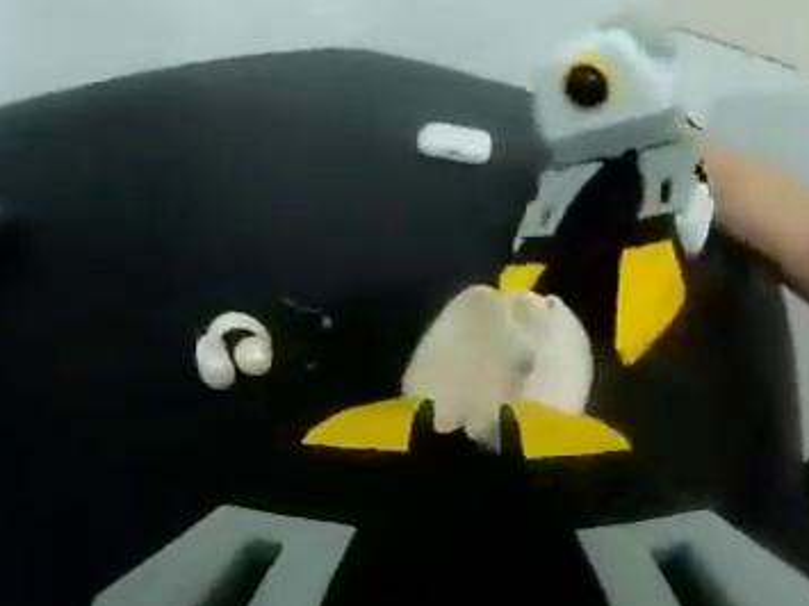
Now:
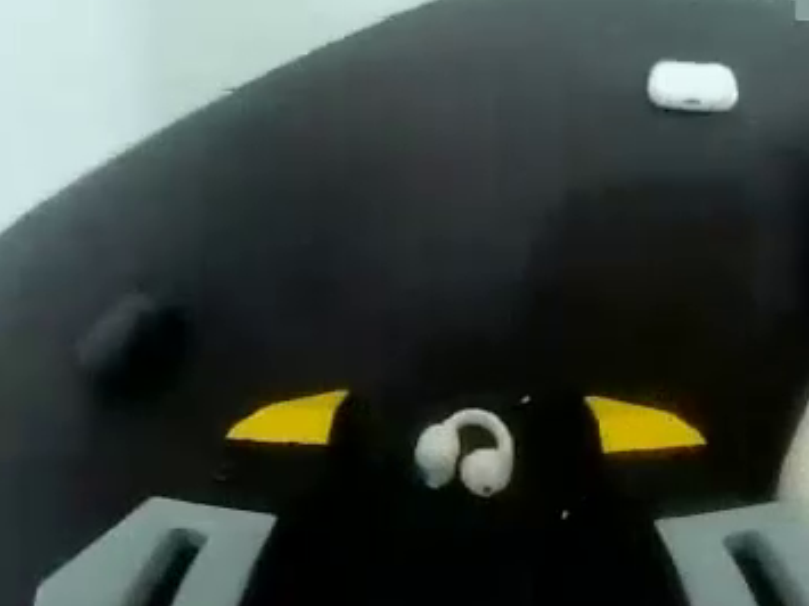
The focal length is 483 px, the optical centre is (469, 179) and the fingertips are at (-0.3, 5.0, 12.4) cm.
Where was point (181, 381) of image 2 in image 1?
[11, 281]
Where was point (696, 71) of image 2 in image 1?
[461, 133]
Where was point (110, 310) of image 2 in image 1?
out of view
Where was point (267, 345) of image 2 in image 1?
[95, 260]
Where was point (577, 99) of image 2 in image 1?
[369, 135]
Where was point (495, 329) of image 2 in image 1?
[282, 271]
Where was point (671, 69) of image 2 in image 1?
[440, 129]
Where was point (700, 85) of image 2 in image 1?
[462, 143]
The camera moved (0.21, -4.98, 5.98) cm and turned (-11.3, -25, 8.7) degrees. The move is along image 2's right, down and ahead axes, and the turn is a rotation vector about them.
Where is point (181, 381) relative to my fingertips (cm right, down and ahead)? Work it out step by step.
Match in image 1: (11, 281)
Lens distortion: large, but it mostly cancels out here
Without the rotation = (11, 281) rotated by (11.3, 25, -8.7) degrees = (322, 209)
Parallax in y = 209 - 381 = -172 px
Pixels from centre = 209 - 179 = 30 px
Depth = (focal length · move down - pixels from centre · move ahead) / parallax = (483 · (-4.98) - 30 · 5.98) / (-172) = (-2405.34 - 179.4) / (-172) = -2584.74 / (-172) = 15.0 cm
Right of the camera ≈ -11.1 cm
Down from the camera ≈ 7.7 cm
From the fingertips = (right, down, depth) - fingertips = (-11.1, 7.7, 15.0) - (-0.3, 5.0, 12.4) = (-10.8, 2.7, 2.6) cm
Is that point where the fingertips would close? no
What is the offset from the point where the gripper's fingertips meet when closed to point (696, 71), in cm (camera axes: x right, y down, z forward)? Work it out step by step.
Match in image 1: (461, 133)
Lens distortion: too large to triangulate
Estimated depth ≈ 27.6 cm
Right of the camera ≈ 14.3 cm
Down from the camera ≈ -6.8 cm
From the fingertips = (right, down, depth) - fingertips = (14.3, -6.8, 27.6) - (-0.3, 5.0, 12.4) = (14.6, -11.8, 15.2) cm
Is that point where the fingertips would close? no
